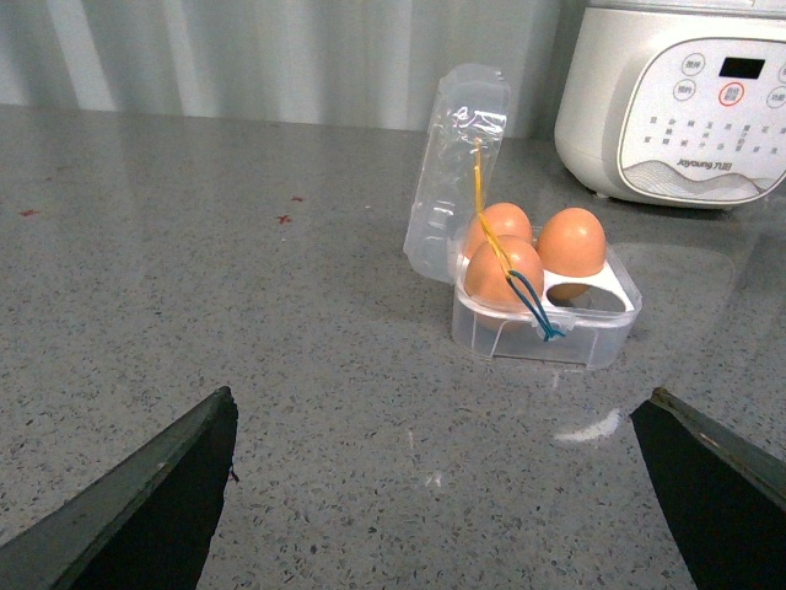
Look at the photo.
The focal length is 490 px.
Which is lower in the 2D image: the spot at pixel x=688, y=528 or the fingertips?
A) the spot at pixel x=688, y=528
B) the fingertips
A
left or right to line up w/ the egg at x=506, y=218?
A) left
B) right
B
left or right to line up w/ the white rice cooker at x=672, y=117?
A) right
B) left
A
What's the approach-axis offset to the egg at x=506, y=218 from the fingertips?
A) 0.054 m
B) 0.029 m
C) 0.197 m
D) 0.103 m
C
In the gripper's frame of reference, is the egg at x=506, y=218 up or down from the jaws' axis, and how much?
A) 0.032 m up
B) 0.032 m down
B
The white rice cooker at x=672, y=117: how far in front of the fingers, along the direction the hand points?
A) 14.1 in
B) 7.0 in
A
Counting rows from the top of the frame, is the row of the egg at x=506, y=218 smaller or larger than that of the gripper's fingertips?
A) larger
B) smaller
B
